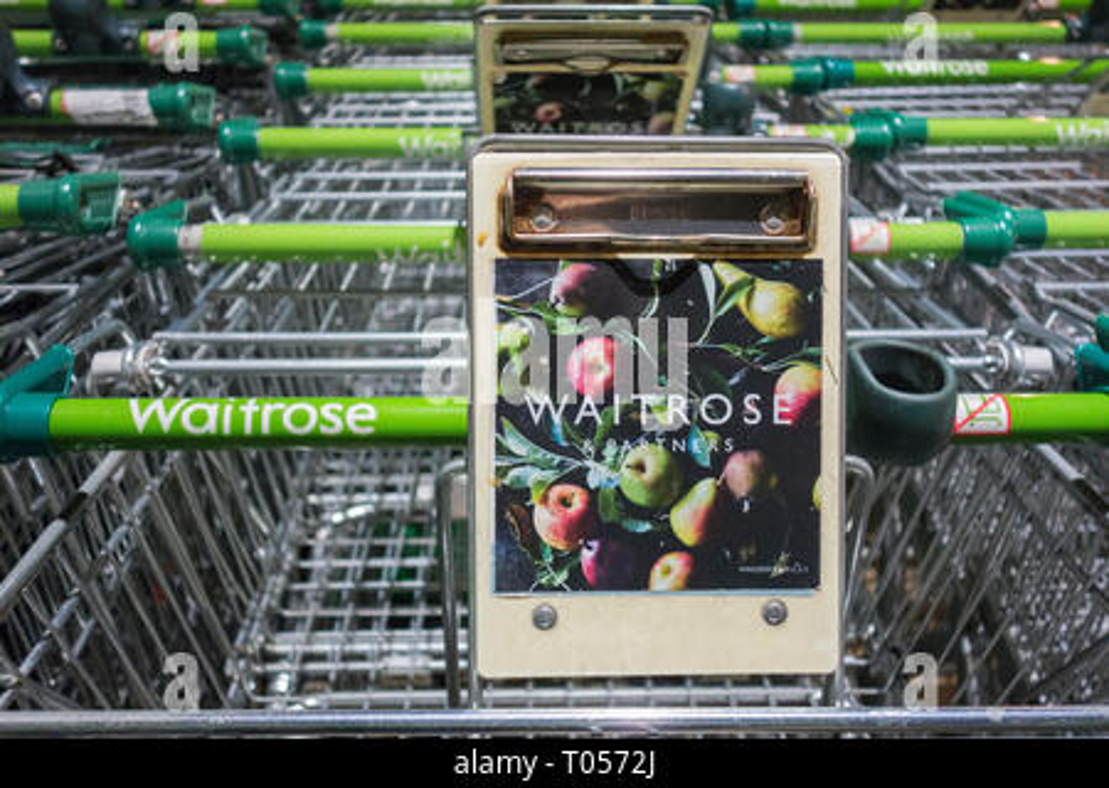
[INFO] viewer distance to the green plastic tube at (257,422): 23.2 inches
